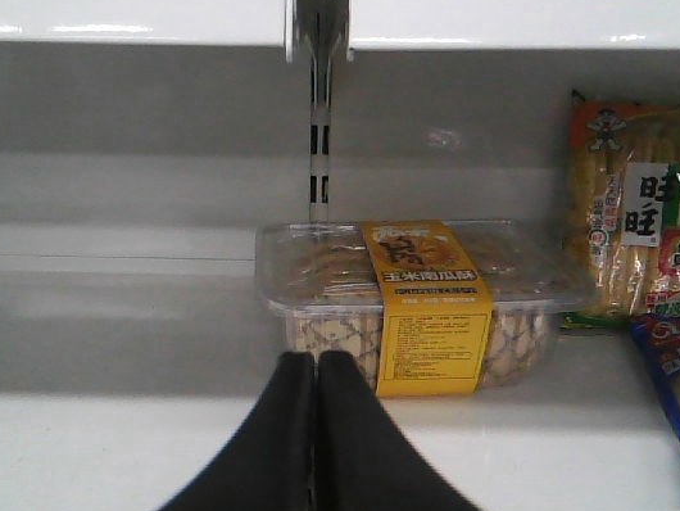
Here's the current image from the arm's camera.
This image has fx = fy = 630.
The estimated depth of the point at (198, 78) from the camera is 22.4 inches.
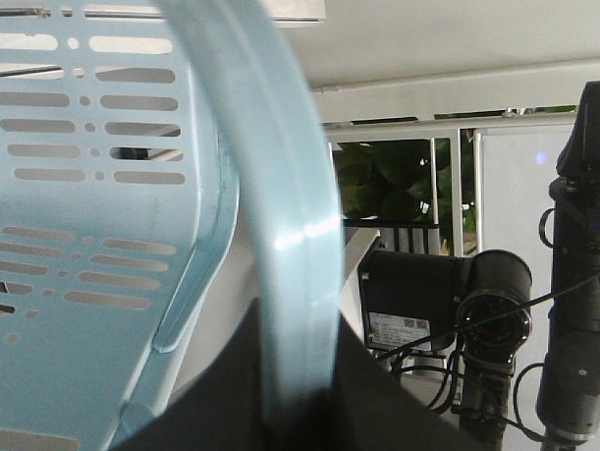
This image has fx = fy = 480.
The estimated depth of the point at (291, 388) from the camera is 2.9 inches.
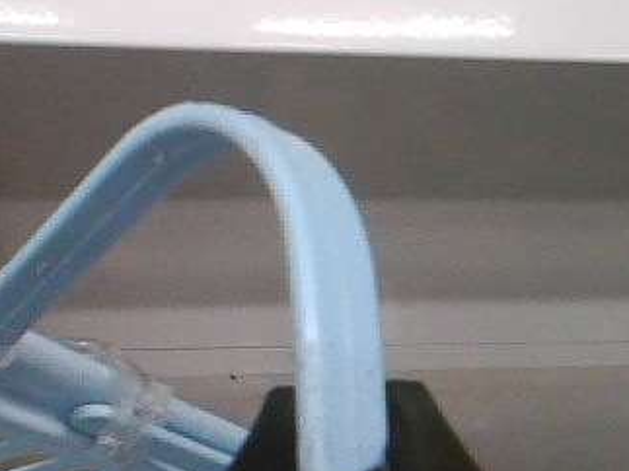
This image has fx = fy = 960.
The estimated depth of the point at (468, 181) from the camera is 25.5 inches.
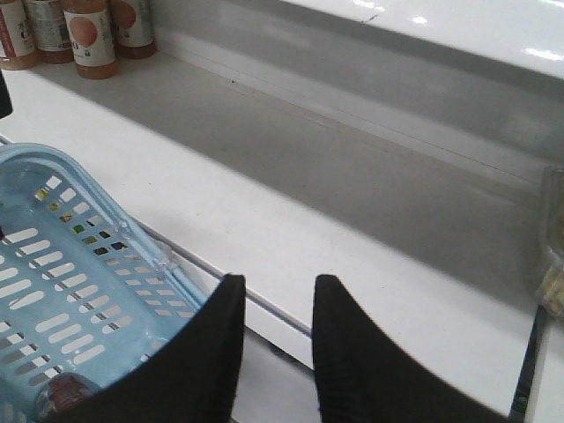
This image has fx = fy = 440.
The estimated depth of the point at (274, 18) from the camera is 25.5 inches.
